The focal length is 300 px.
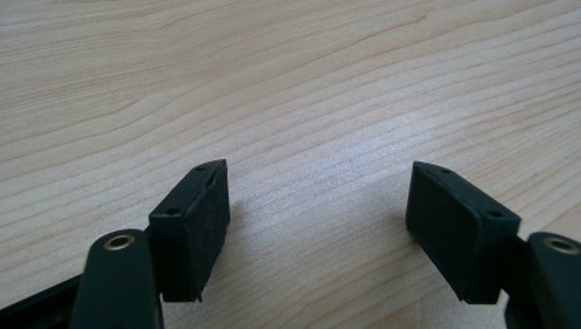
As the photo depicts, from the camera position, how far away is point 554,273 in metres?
0.052

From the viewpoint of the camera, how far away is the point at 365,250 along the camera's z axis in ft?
0.328

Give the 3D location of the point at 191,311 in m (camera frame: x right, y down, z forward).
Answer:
(-0.030, 0.045, 0.090)

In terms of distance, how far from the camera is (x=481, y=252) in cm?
6.3

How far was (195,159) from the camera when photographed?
0.384 ft

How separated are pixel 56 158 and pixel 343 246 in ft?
0.379

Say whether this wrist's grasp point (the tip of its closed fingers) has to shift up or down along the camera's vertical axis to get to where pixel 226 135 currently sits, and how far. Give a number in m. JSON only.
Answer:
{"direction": "up", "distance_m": 0.019}

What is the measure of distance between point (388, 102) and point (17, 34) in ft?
0.624

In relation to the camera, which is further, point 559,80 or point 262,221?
point 559,80

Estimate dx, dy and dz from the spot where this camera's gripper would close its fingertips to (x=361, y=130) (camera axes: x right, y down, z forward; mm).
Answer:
(19, -21, 12)

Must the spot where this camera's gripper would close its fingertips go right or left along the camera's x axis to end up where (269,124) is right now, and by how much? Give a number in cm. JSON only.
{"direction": "left", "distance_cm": 1.9}

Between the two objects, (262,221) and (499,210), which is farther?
(262,221)

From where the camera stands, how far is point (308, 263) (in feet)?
0.320

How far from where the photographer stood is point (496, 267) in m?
0.064

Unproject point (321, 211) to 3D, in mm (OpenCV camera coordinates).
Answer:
(12, 17, 107)

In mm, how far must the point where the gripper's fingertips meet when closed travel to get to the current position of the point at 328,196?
7

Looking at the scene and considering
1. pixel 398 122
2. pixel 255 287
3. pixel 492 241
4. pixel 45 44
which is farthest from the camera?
pixel 45 44

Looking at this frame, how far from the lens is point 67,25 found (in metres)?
0.158

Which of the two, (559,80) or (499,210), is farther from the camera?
(559,80)

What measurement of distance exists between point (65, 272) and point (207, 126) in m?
0.070

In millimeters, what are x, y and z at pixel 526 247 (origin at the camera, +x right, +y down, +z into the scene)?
(48, 17, 60)

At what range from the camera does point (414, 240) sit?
0.334 feet

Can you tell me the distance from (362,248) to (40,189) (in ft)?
0.392

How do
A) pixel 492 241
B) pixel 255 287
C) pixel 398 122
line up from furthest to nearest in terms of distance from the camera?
pixel 398 122, pixel 255 287, pixel 492 241

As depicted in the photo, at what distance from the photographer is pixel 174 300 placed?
68mm

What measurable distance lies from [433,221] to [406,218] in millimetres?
26
